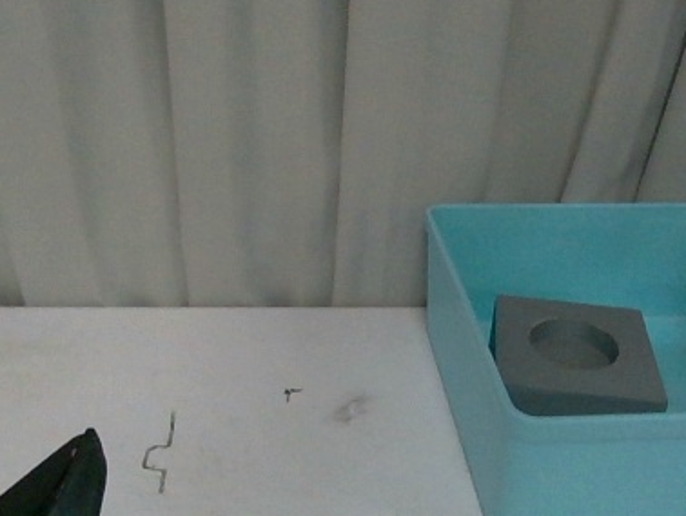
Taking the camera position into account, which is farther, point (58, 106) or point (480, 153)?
point (480, 153)

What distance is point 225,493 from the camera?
42.3 cm

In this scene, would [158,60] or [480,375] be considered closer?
[480,375]

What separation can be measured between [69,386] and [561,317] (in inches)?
13.26

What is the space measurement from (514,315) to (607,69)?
184mm

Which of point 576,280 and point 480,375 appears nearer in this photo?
point 480,375

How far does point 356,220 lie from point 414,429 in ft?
0.536

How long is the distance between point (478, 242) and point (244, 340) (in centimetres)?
19.4

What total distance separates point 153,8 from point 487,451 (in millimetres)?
339

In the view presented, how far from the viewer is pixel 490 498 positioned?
15.42 inches

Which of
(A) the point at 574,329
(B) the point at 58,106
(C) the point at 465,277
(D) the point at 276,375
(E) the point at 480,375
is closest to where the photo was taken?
(E) the point at 480,375

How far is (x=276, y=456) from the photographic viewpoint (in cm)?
45.0

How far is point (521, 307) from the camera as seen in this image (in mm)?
450

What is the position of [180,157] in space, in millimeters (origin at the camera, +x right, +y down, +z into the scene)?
(-115, -71, 511)

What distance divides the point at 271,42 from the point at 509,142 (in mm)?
187

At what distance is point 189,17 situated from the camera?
0.454m

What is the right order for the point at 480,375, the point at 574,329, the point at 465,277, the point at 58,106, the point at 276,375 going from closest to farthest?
the point at 480,375, the point at 574,329, the point at 58,106, the point at 276,375, the point at 465,277

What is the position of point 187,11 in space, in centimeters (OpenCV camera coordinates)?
(-9.7, -15.2, 45.2)

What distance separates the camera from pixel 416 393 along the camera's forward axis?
509 mm

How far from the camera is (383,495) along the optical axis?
42.7 centimetres

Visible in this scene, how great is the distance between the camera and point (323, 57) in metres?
0.487

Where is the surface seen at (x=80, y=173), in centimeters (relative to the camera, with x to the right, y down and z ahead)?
(-18.8, -6.0, 51.5)

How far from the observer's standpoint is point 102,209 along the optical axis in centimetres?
53.8
